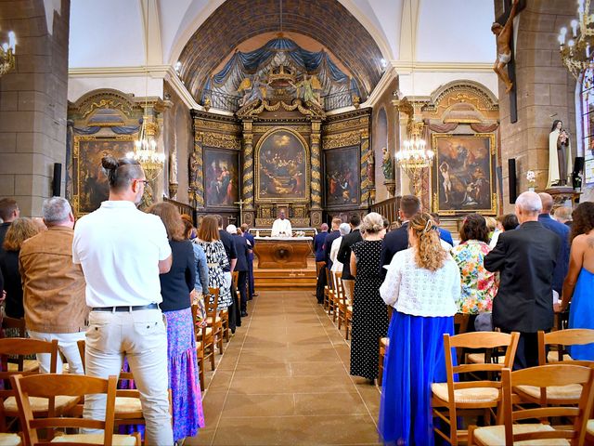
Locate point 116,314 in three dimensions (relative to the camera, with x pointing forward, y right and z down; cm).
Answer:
(259, -94, 47)

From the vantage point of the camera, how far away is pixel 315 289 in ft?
44.3

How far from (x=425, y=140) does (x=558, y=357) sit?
36.8 ft

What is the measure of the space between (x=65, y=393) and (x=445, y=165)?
45.2ft

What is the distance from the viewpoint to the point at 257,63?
68.9 feet

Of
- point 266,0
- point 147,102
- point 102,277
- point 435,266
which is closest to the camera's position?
point 102,277

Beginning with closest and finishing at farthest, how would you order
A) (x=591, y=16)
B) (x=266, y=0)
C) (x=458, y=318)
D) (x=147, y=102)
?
(x=458, y=318) < (x=591, y=16) < (x=147, y=102) < (x=266, y=0)

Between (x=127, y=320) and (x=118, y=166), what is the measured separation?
0.84 meters

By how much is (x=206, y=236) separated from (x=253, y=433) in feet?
8.15

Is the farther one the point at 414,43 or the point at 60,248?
the point at 414,43

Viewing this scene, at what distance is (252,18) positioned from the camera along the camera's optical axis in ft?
60.7

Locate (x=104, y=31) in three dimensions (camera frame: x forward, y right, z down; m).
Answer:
(14.45, -5.58, -5.55)

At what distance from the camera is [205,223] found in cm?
579

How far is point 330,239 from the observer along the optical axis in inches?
382

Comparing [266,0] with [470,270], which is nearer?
[470,270]

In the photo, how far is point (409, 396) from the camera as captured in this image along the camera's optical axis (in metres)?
3.35

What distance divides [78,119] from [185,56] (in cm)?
406

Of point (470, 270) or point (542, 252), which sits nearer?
point (542, 252)

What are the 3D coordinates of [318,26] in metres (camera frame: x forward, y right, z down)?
(18.77, 0.82, -7.38)

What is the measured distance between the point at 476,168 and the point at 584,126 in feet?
13.4

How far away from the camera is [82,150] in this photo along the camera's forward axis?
48.1ft

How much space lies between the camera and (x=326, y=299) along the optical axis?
10.1 metres

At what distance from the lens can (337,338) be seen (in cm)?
737
